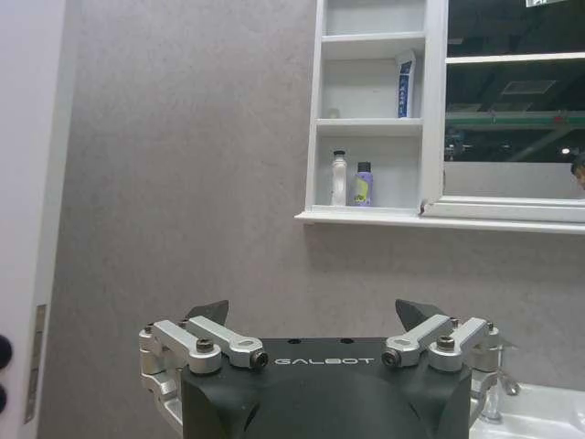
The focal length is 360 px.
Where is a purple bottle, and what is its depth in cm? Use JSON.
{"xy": [364, 178], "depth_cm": 90.1}
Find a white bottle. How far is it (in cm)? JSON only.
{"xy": [340, 165], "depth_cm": 90.8}
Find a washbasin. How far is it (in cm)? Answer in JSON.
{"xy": [543, 412], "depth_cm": 81.9}
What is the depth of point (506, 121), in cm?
82.3
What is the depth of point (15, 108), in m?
0.509
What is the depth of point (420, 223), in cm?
81.5
